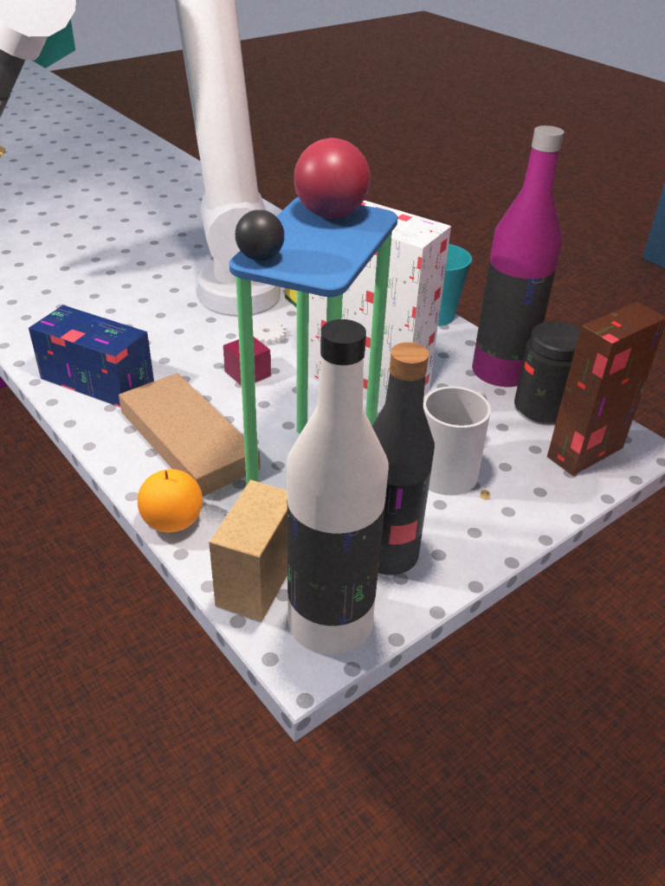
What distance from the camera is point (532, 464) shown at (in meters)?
0.895

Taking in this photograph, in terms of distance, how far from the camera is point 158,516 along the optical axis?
76.4cm

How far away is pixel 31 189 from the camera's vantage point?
142.0 cm

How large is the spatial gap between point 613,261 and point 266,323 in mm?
2426

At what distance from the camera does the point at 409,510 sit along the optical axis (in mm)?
714

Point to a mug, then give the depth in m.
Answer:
[456, 440], 0.804 m

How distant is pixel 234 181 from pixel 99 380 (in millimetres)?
304

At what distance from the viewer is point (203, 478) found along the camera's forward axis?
825 mm

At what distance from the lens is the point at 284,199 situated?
137.61 inches

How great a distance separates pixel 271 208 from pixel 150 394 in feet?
1.933

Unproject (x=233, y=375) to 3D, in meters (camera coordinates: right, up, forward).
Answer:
(-0.122, 0.083, 0.995)

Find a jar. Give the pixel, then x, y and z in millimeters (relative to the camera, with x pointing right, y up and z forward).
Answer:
[545, 370], at (238, 80, 903)

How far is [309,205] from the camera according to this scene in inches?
27.56

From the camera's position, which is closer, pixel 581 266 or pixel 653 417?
pixel 653 417

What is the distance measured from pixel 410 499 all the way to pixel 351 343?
22.4 centimetres

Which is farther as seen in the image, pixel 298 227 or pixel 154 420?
pixel 154 420

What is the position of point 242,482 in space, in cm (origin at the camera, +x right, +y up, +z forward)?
(-9.6, -4.2, 85.8)

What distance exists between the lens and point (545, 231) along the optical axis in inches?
34.74

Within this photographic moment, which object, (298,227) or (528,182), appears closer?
(298,227)
